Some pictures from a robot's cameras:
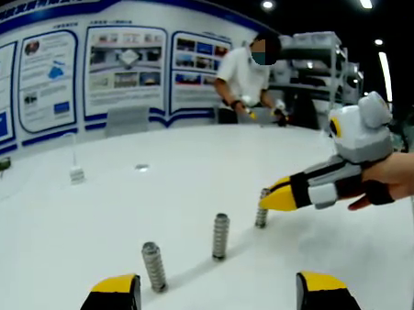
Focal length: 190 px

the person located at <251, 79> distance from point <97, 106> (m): 1.561
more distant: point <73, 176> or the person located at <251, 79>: person located at <251, 79>
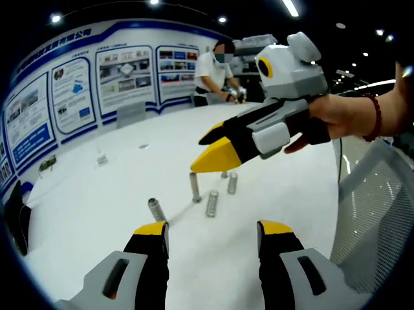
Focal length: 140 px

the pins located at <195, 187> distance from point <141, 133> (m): 0.565
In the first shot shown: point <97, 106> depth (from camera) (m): 1.821
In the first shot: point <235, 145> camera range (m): 0.764
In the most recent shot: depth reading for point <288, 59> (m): 0.092
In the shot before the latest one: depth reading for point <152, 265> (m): 0.137
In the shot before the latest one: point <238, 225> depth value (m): 0.261
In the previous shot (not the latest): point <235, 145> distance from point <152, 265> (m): 0.659
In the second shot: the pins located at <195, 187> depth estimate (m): 0.219
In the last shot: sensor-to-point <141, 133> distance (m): 0.643
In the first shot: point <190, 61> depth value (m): 2.336
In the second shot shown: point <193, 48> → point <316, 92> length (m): 2.977
